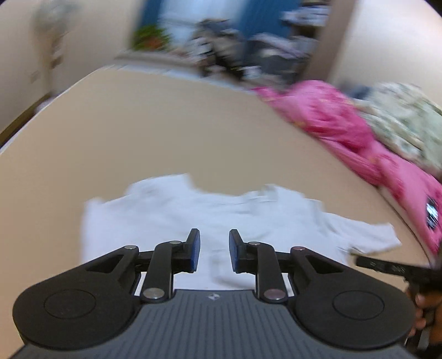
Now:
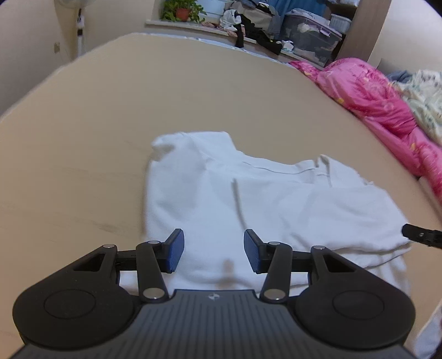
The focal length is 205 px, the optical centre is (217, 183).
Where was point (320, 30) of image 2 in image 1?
[281, 54]
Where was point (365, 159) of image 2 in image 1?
[315, 176]
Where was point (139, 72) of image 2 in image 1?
[112, 110]
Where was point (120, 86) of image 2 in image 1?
[97, 124]
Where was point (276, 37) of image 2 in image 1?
[242, 63]
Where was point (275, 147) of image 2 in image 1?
[223, 174]
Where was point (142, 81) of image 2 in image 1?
[115, 119]
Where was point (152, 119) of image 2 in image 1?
[124, 155]
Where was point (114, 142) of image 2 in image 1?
[95, 174]
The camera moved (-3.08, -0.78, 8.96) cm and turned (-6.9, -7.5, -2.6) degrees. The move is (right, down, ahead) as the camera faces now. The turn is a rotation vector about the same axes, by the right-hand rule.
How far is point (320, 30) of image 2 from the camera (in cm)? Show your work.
Same point in image 1: (281, 54)
Lens distortion: too large to triangulate
Depth by eye ≈ 136.1 cm
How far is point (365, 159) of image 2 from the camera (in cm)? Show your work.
Same point in image 1: (315, 176)
Lens distortion: too large to triangulate
Depth by eye ≈ 49.9 cm
